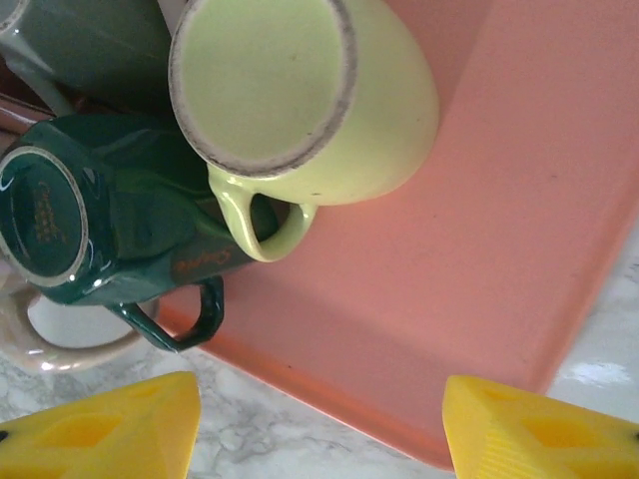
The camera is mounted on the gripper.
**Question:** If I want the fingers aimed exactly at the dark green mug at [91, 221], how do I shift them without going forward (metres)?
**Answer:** Left by 0.073 m; up by 0.027 m.

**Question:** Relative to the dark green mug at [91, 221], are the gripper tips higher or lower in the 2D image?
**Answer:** Lower.

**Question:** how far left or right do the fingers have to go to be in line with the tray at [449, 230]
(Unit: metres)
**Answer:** Right by 0.062 m.

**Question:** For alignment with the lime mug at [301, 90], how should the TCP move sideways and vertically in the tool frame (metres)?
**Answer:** Left by 0.006 m; up by 0.065 m.

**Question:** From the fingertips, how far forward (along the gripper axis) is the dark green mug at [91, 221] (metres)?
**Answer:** Roughly 0.044 m.

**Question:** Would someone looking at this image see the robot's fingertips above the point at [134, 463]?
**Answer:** Yes.

